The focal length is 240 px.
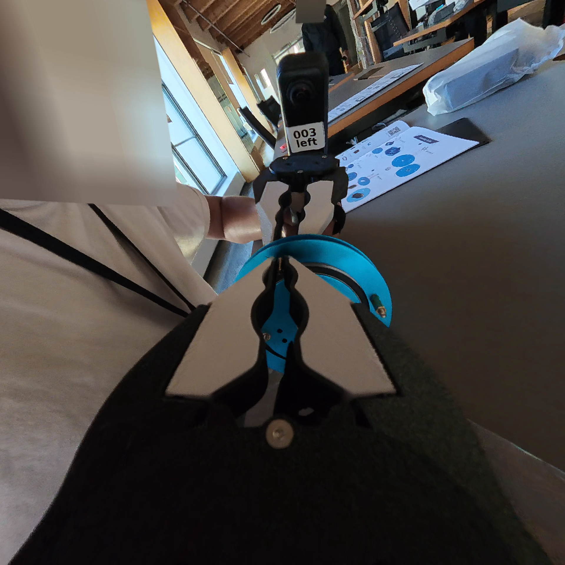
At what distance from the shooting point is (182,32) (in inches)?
148.77

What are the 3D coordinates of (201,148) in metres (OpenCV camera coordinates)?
(-1.436, -2.366, 4.184)

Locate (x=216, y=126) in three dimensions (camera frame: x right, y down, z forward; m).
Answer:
(-1.155, -2.719, 4.145)

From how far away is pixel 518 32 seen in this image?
37.9cm

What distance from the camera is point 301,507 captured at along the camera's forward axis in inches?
1.64

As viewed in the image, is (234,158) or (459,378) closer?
(459,378)

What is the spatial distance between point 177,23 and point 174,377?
582.4 centimetres

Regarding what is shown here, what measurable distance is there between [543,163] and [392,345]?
12.76 inches

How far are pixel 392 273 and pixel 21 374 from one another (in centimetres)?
30.9

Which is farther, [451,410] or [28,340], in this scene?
[28,340]

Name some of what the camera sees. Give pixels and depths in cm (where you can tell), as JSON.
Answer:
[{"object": "small bolt", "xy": [379, 308]}, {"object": "printed sheet", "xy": [397, 165], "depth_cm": 40.6}]

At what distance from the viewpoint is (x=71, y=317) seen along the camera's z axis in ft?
0.635

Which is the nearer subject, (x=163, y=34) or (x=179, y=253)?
(x=179, y=253)

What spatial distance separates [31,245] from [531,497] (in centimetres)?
35.2

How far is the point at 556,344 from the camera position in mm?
142

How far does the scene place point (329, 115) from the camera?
1.090 meters

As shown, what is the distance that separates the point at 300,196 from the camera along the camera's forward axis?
0.825ft

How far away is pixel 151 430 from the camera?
56mm
